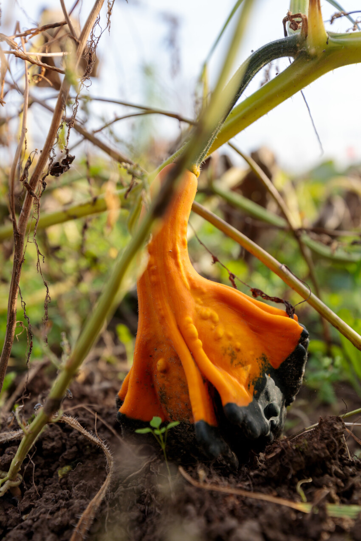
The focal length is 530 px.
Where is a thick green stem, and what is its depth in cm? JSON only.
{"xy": [248, 76], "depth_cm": 24.8}
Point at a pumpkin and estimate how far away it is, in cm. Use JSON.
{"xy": [207, 344], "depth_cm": 24.4}
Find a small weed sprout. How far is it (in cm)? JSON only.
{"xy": [159, 434], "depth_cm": 24.7}
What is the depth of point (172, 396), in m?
0.25
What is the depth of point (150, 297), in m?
0.25
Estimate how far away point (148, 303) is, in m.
0.25
